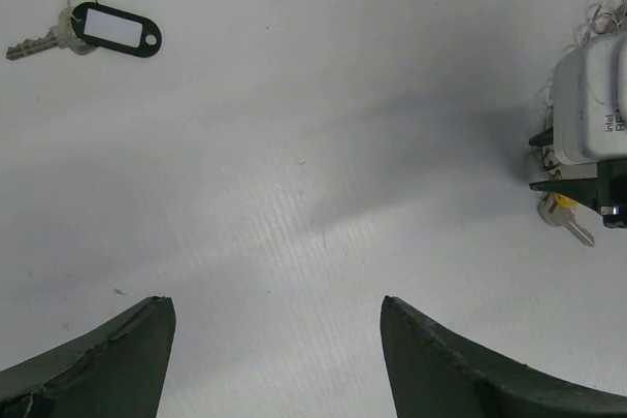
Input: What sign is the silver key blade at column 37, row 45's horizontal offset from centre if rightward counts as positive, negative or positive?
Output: Negative.
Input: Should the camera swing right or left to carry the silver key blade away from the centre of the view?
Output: Right.
